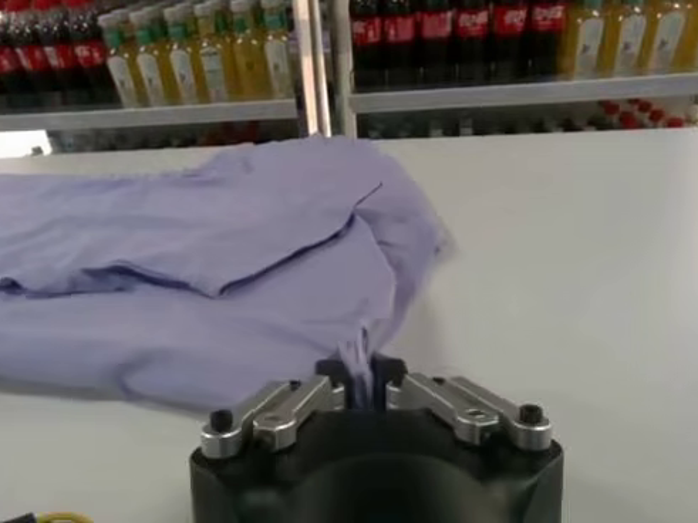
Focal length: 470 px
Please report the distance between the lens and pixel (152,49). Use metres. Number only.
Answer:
1.040
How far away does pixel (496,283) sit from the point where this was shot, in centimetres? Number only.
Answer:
29.8
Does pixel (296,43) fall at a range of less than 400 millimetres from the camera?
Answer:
no
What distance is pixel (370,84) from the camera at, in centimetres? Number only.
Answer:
103.1
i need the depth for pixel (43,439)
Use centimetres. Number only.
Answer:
22.4
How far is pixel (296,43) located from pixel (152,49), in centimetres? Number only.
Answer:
37.2
